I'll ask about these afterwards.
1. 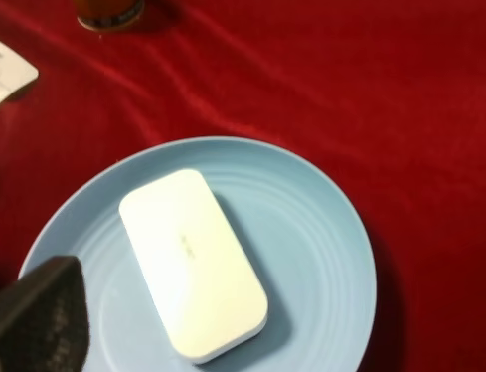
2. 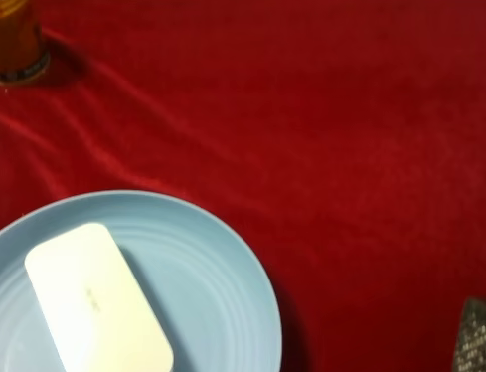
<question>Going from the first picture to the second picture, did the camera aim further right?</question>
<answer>yes</answer>
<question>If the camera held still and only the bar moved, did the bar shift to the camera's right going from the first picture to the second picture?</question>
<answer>no</answer>
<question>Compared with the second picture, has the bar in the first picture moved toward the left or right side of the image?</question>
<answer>right</answer>
